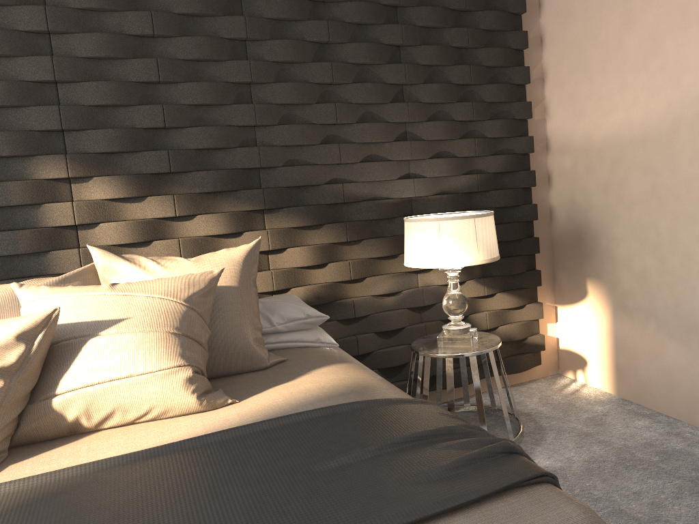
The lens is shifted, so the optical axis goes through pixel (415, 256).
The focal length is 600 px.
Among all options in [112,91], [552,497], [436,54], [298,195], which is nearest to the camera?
[552,497]

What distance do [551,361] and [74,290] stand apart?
9.16 feet

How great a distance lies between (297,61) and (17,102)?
46.9 inches

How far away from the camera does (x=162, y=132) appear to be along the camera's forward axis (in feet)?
8.85

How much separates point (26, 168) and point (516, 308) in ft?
8.41

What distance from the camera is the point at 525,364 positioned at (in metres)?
3.61

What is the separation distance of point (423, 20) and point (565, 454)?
2.28 m

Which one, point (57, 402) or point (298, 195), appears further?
point (298, 195)

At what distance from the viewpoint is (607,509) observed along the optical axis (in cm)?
224

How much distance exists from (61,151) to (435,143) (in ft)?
5.83

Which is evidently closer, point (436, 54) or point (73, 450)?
point (73, 450)

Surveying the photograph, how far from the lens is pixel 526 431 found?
2.98m

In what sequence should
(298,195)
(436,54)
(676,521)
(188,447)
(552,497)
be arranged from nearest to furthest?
1. (552,497)
2. (188,447)
3. (676,521)
4. (298,195)
5. (436,54)

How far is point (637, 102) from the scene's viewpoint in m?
2.99

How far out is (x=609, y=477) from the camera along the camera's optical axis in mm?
2465

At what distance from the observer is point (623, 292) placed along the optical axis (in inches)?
127

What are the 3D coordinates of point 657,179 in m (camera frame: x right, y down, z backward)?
(1.18, -0.37, -2.93)

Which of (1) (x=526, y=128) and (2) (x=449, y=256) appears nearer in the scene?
(2) (x=449, y=256)

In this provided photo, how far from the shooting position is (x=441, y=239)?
2684mm

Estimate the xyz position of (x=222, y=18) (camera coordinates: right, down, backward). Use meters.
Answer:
(-0.88, -1.09, -2.75)

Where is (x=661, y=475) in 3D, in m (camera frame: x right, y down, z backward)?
(1.00, 0.90, -2.46)

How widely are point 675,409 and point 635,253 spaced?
804 millimetres

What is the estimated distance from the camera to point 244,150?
2826mm
